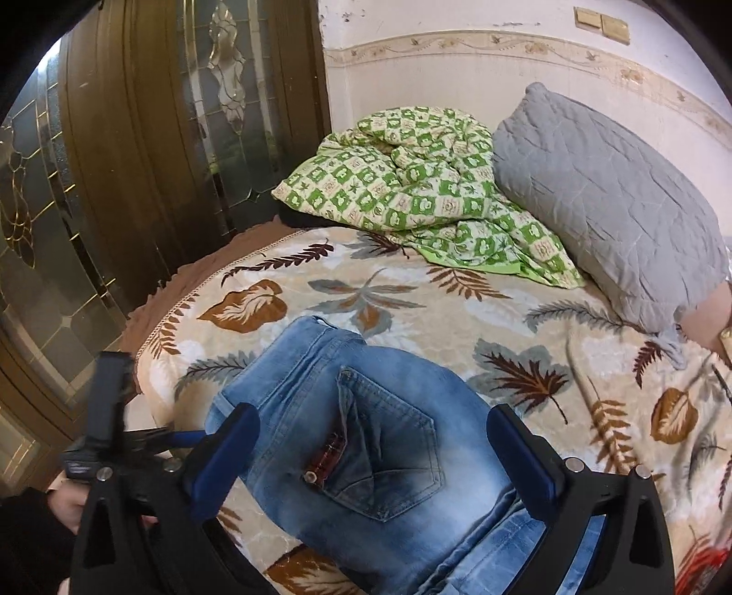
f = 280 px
### Could you estimate how far the jeans at x=366, y=440 is from the camera?
(1) 0.22 meters
(2) 0.48 meters
(3) 0.10 meters
(4) 1.04 meters
1

### Which is closer to where the photo was taken from, the spot at pixel x=522, y=312 or the spot at pixel x=463, y=419?
(1) the spot at pixel x=463, y=419
(2) the spot at pixel x=522, y=312
1

### What's the length of the vector from the jeans at x=366, y=440 to the spot at pixel x=553, y=236?
(1) 0.29 meters
(2) 0.79 meters
(3) 0.48 meters
3

### Looking at this photo, what's the depth of the spot at pixel x=459, y=501?
(1) 0.19 meters
(2) 0.41 meters
(3) 0.90 meters
1

### camera to the spot at pixel x=553, y=236 distance pls
(1) 1.04 meters
(2) 0.67 meters
(3) 0.43 meters
3

### If I drew a straight line from the spot at pixel x=494, y=188 to the spot at pixel x=218, y=137, how long would it be?
(1) 1.52 meters
(2) 0.87 meters
2

### Is the spot at pixel x=218, y=137 or is the spot at pixel x=380, y=470 the farther one from the camera?
(1) the spot at pixel x=218, y=137
(2) the spot at pixel x=380, y=470
1

